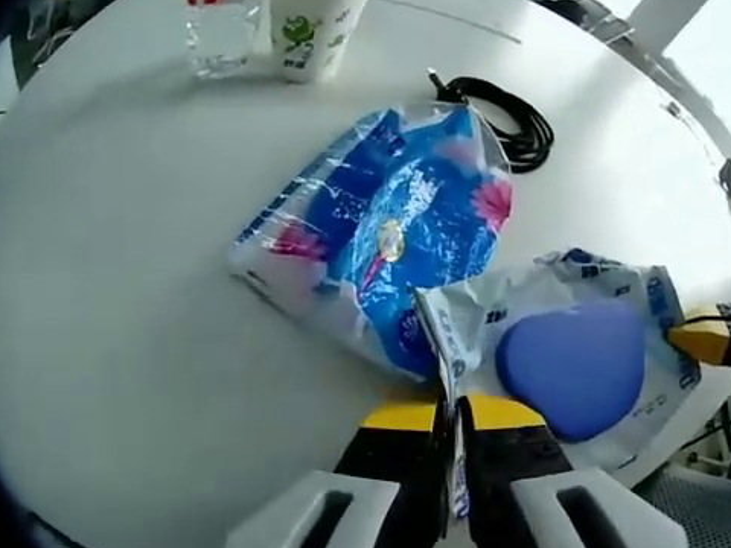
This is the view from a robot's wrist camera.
Give the 3D distance separating pixel [433, 148] and pixel [486, 254]. No need to be exact.
Answer:
I'd say 6 centimeters.
From this vantage point, how far off is pixel [329, 233]? No need to be exact.
Answer:
Its depth is about 15 centimeters.
Work out how far pixel [567, 413] is from pixel [500, 149]. No need to be exact.
Answer:
roughly 15 centimeters
